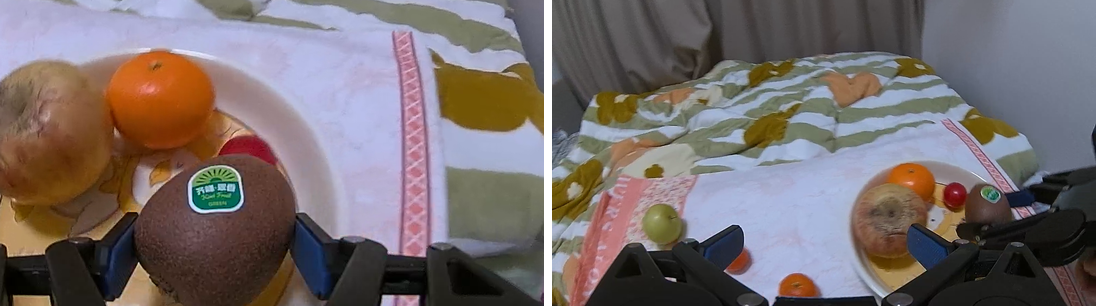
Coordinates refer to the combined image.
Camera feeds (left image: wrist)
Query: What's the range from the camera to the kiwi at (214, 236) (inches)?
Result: Somewhere near 4.5in.
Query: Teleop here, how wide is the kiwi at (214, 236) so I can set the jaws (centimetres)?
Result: 5.5cm, roughly.
